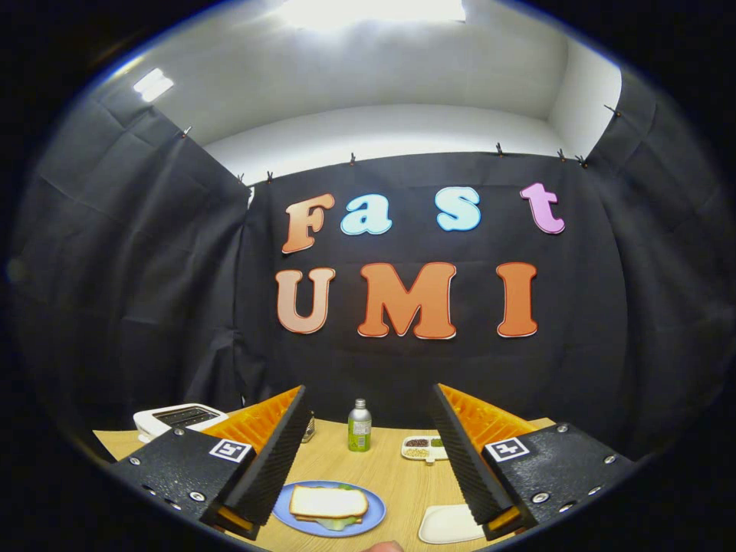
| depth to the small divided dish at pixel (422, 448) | 0.528 metres |
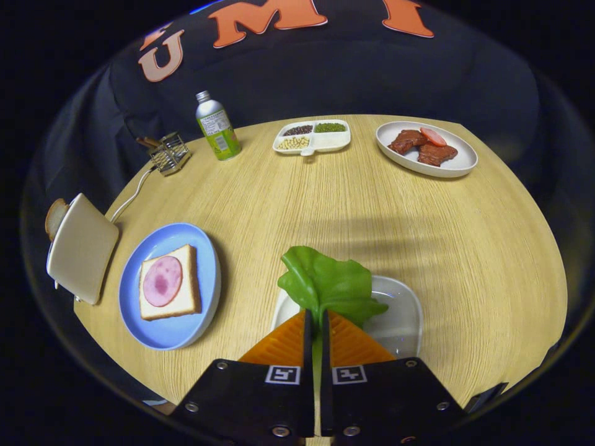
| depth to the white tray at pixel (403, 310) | 0.157 metres |
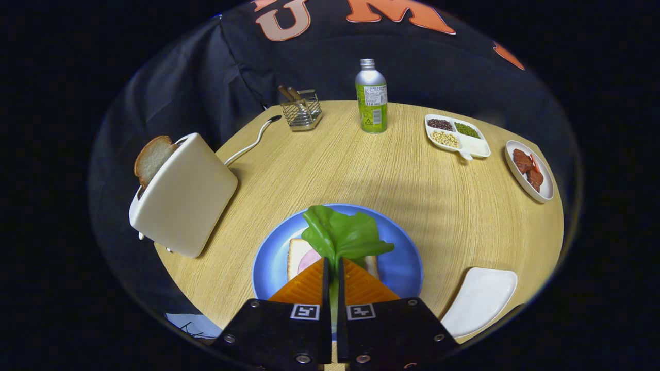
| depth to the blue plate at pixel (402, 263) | 0.166 metres |
